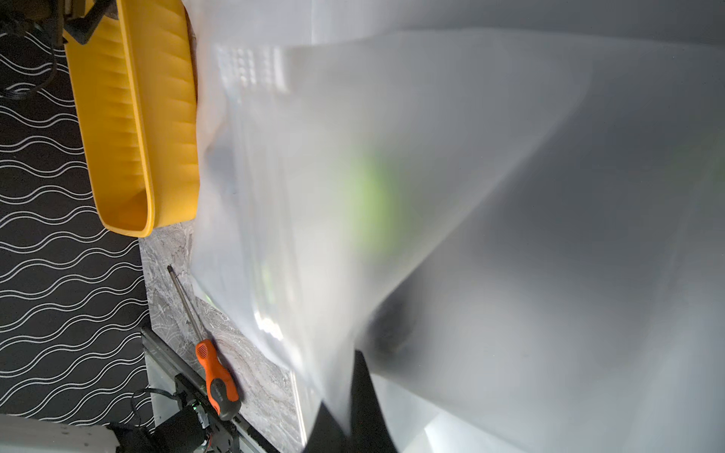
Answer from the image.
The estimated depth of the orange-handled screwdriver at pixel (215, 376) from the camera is 36 cm.
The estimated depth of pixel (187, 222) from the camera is 38 cm.
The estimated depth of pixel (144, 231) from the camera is 28 cm.
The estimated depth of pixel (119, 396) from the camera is 58 cm.
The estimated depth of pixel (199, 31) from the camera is 28 cm.
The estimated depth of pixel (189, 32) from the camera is 30 cm.
